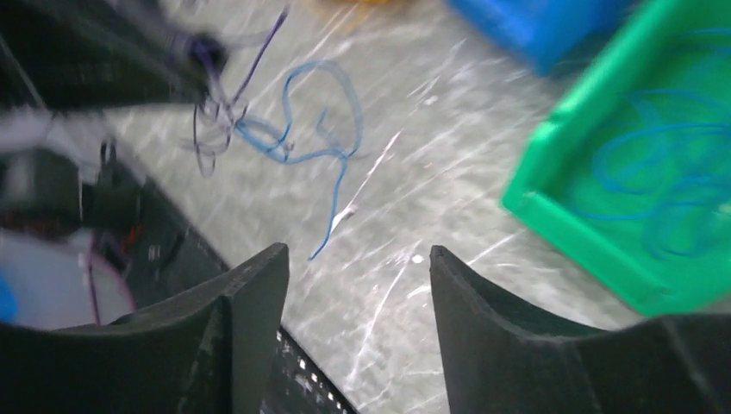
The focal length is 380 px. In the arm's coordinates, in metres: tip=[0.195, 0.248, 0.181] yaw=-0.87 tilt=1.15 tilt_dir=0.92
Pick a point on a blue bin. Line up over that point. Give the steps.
Blue bin: at (536, 28)
Where the gripper would land: (458, 272)
Error right in the picture ≈ 0.075 m
Error up in the picture ≈ 0.154 m
Picture right, in the arm's axes = (cos(yaw), sin(yaw)) = (cos(-0.87), sin(-0.87)) = (0.645, -0.764)
Picture up, in the arm's axes = (-sin(yaw), cos(yaw)) = (0.764, 0.645)
Move = error right * picture right + error up * picture up = 0.075 * (0.645, -0.764) + 0.154 * (0.764, 0.645) = (0.166, 0.042) m
Goal = tip + move = (0.195, 0.248) + (0.166, 0.042) = (0.361, 0.290) m
Distance to move = sqrt(0.166^2 + 0.042^2) = 0.171 m
Lined up already (within 0.02 m)? 0.171 >= 0.02, so no
